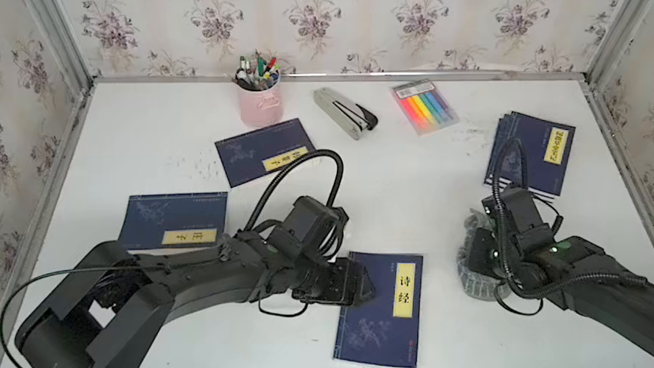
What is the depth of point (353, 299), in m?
0.78
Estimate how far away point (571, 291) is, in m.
0.60
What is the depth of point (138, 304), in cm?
46.3
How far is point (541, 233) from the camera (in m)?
0.69
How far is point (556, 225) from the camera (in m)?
0.76
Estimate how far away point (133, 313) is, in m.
0.46
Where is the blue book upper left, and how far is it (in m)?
(249, 156), 1.086 m
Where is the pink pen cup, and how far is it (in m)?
(260, 110), 1.081 m
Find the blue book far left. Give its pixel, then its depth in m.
(158, 222), 0.984 m
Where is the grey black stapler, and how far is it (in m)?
(354, 124), 1.119 m
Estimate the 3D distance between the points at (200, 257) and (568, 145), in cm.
80.5
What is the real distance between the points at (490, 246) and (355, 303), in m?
0.22
